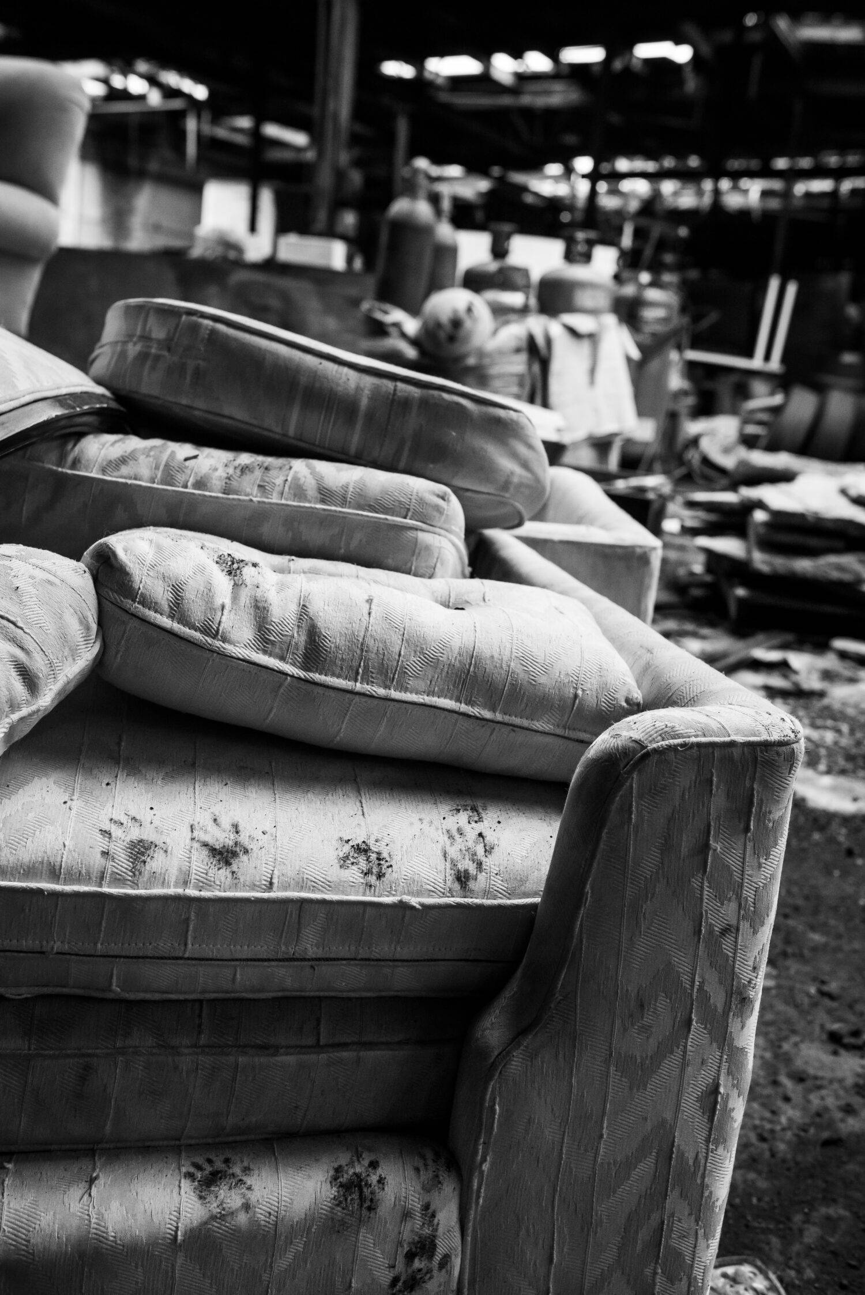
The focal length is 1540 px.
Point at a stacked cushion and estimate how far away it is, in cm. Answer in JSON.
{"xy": [360, 657], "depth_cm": 169.1}
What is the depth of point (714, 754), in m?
1.60
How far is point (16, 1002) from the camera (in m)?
1.58
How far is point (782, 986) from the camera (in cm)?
247.3
